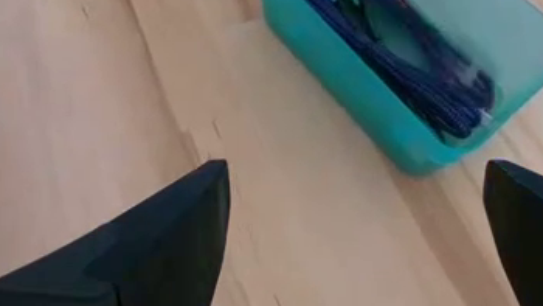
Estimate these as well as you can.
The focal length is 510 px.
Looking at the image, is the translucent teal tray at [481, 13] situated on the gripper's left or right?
right

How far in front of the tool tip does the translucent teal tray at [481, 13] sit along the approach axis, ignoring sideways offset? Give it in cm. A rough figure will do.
26

